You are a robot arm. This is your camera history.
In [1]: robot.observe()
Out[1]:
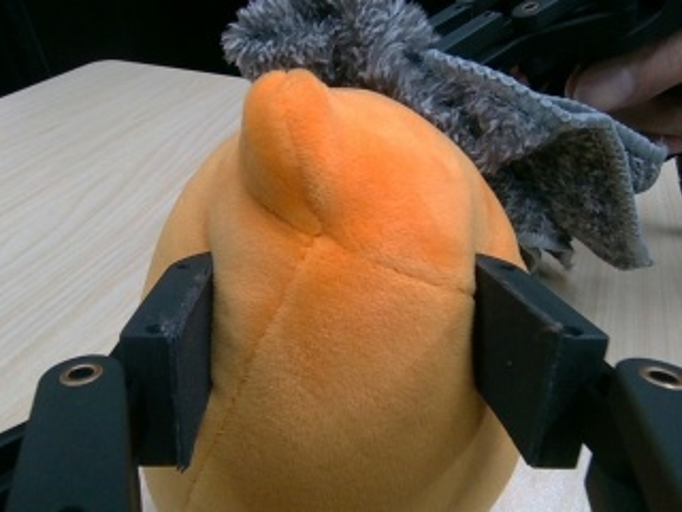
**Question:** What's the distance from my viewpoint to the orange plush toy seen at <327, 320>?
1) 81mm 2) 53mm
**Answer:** 1

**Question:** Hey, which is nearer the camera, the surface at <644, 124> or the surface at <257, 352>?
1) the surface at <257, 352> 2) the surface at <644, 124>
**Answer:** 1

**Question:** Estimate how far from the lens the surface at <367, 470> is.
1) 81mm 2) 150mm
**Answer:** 1

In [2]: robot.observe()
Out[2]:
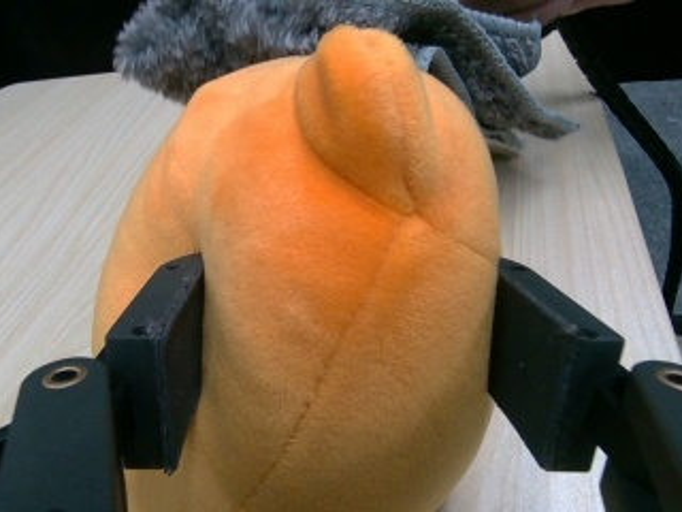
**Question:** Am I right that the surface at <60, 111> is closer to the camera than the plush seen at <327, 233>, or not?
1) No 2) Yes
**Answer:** 1

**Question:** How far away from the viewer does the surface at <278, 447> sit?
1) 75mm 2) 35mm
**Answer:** 1

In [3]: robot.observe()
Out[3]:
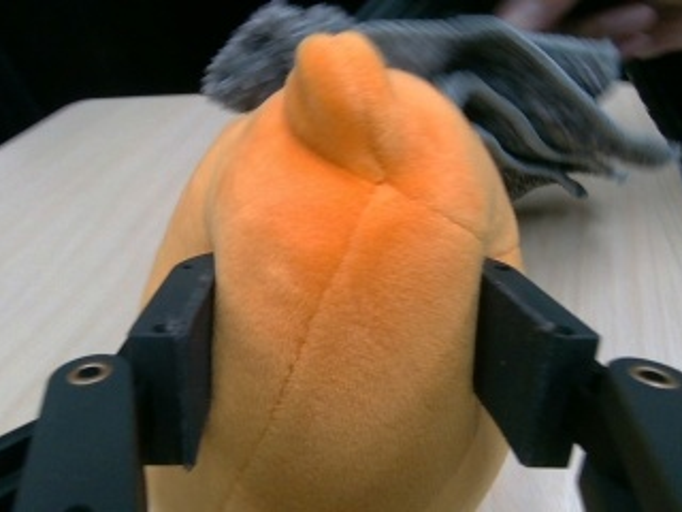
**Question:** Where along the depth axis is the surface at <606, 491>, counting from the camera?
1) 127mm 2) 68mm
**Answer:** 2

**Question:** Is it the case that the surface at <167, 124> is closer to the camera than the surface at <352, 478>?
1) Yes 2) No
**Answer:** 2

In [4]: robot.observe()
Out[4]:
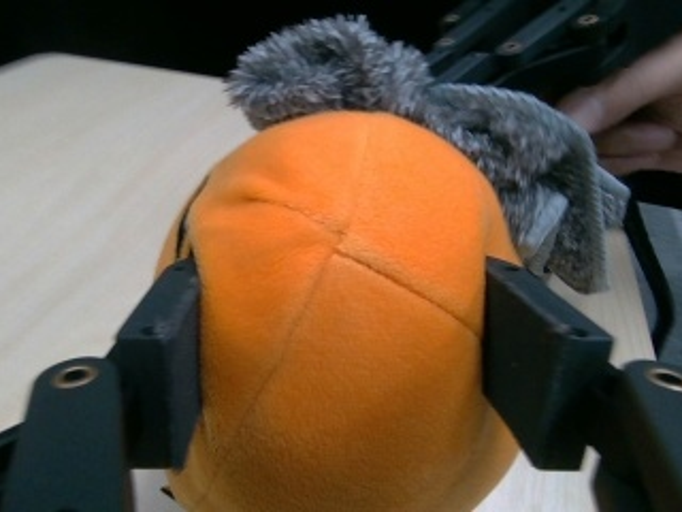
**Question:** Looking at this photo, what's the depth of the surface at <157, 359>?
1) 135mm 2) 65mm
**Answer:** 2

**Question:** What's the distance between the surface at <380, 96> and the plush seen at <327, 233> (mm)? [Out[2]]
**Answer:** 22mm

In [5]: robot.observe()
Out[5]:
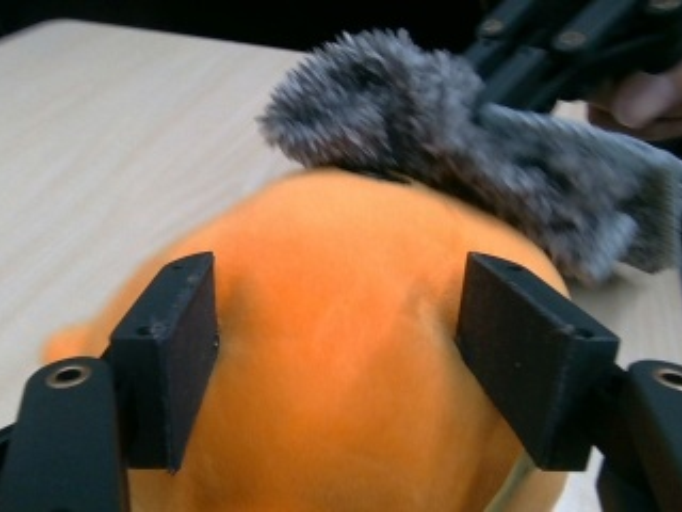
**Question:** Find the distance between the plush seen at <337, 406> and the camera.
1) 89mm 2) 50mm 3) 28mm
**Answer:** 1

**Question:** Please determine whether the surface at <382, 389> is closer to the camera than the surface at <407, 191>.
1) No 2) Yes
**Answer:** 2

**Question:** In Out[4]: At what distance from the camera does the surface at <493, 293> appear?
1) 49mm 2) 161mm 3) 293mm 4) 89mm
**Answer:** 4

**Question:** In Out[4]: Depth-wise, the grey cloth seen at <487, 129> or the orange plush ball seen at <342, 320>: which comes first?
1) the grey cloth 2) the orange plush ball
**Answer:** 2

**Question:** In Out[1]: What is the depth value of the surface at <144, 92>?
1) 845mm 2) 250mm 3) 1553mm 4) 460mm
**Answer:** 4

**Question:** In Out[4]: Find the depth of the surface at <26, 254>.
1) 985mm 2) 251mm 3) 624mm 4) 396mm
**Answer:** 2

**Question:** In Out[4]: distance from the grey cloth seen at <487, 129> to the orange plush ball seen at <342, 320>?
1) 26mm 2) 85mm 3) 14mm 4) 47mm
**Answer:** 2

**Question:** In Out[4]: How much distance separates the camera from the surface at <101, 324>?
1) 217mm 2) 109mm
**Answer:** 1

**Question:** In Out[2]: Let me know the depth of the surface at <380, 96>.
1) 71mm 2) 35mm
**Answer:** 1

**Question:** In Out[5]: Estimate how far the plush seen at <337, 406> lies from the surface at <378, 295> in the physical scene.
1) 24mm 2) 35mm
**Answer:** 1

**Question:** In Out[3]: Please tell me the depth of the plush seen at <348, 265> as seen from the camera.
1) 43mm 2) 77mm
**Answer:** 2

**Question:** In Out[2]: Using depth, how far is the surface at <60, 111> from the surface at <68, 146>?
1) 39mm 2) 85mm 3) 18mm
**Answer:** 2

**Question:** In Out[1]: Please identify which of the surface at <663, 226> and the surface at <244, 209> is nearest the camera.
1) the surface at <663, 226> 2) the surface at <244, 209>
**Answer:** 2

